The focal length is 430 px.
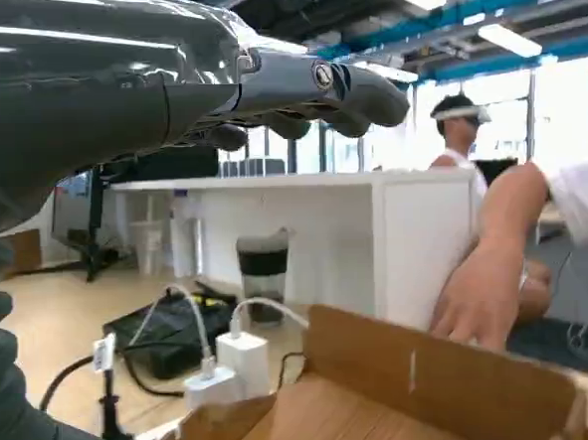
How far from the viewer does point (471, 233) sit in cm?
56.5

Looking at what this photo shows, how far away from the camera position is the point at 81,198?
1312mm

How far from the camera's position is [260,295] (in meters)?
0.694

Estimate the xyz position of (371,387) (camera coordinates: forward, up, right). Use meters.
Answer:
(0.331, -0.131, 0.061)

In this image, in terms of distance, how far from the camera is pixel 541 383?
0.820ft

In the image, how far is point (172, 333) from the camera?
53.4 cm

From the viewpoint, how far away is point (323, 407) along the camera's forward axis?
12.91 inches

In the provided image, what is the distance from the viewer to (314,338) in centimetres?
36.1

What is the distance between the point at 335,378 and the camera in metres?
0.353

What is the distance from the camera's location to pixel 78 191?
1309mm
